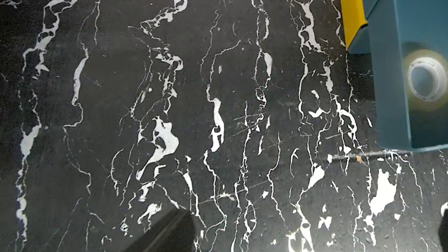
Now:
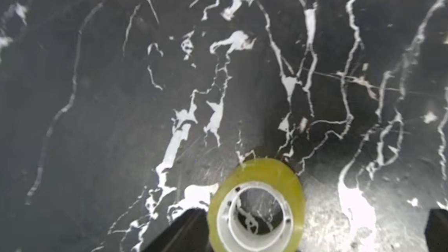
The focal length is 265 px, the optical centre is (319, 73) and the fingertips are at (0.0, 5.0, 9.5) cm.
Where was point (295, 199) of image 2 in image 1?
out of view
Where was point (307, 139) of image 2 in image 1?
[207, 241]
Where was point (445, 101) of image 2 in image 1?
[269, 181]
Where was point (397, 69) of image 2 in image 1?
[240, 179]
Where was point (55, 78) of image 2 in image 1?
out of view
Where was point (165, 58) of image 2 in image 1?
[113, 241]
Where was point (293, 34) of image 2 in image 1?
[181, 190]
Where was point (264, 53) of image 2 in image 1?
[168, 208]
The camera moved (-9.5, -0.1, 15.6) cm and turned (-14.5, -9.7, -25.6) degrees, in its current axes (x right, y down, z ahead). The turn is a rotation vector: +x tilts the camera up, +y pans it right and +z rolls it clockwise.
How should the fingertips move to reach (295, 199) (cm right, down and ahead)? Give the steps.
In image 1: out of view, so can't triangulate
Depth by eye ≈ 12.8 cm
Right of the camera ≈ -1.1 cm
Down from the camera ≈ 5.7 cm
Offset = (right, down, depth) − fingertips = (-1.1, 5.7, 12.8) − (0.0, 5.0, 9.5) = (-1.1, 0.7, 3.3) cm
Between the fingers? no
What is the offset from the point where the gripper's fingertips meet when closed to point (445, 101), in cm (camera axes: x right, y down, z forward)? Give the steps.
In image 1: (269, 181)
Lens distortion: small
Corrected for the turn = (269, 181) rotated by (14.5, 9.7, 25.6) degrees = (291, 89)
Disparity in x = 291 − 445 = -154 px
Pixels from centre = 291 − 319 = -28 px
Depth = (focal length × move right − pixels from centre × move ahead) ÷ disparity = (265 × (-9.5) − (-28) × 15.6) ÷ (-154) = (-2517.5 − (-436.8)) ÷ (-154) = -2080.7 ÷ (-154) = 13.5 cm
Right of the camera ≈ 6.5 cm
Down from the camera ≈ 1.3 cm
Offset = (right, down, depth) − fingertips = (6.5, 1.3, 13.5) − (0.0, 5.0, 9.5) = (6.5, -3.7, 4.0) cm
Between the fingers? no
